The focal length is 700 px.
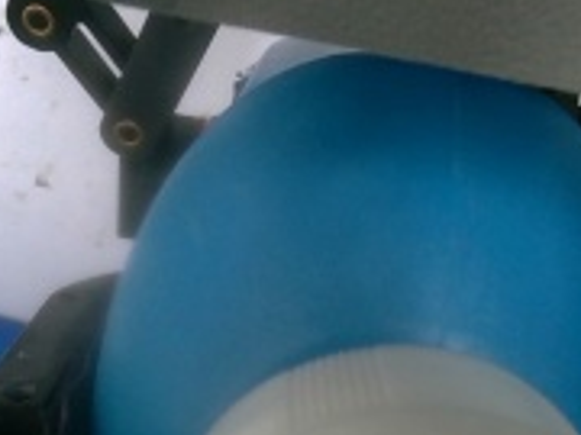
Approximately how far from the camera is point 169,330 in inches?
2.83

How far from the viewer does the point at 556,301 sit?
0.236 ft

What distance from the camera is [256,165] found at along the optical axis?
0.243 ft

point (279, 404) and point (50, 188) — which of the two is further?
point (50, 188)

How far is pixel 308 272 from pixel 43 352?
0.110ft

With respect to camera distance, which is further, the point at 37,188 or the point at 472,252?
the point at 37,188

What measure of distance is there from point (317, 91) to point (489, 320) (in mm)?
30

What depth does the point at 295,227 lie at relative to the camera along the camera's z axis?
7.0cm

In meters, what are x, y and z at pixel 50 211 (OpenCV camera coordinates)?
(-0.127, -0.003, 0.363)

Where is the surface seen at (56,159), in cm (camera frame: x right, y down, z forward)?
(-12.1, -3.0, 35.8)

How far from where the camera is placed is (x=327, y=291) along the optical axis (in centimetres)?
6.7

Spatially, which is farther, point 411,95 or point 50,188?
point 50,188

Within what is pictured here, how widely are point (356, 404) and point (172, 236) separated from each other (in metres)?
0.030

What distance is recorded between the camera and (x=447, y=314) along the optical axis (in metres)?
0.067

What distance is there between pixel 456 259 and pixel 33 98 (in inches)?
12.74

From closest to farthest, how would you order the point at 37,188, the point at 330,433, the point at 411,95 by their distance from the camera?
the point at 330,433 < the point at 411,95 < the point at 37,188

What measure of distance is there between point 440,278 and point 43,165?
0.325m

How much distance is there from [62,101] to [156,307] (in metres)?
0.303

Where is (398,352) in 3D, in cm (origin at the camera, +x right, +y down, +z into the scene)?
(1.0, 1.2, 6.3)

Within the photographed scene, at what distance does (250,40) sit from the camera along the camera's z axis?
1.143ft

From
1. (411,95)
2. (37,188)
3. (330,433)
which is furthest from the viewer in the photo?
(37,188)

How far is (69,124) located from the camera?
1.161 feet

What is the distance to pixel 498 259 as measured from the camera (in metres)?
0.070
